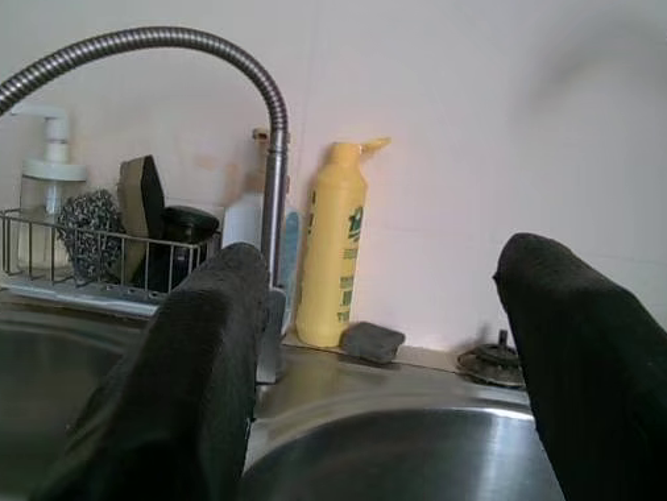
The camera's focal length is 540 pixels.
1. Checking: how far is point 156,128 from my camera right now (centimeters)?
~53 centimetres.
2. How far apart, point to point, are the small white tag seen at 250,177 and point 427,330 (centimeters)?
This photo doesn't show any small white tag.
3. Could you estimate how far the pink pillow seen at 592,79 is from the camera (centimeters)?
I can't find the pink pillow in this picture.
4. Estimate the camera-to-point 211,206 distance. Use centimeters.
~54 centimetres.
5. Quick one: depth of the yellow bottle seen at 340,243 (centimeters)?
~49 centimetres.
